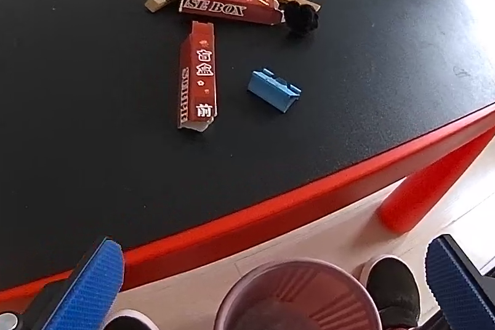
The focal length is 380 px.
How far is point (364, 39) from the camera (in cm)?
32.2
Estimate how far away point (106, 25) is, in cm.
27.9
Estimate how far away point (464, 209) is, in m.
0.815
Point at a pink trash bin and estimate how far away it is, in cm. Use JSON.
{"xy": [309, 303], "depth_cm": 57.2}
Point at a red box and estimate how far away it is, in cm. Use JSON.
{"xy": [196, 76], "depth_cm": 24.4}
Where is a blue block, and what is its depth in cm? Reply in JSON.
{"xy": [271, 90], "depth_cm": 25.6}
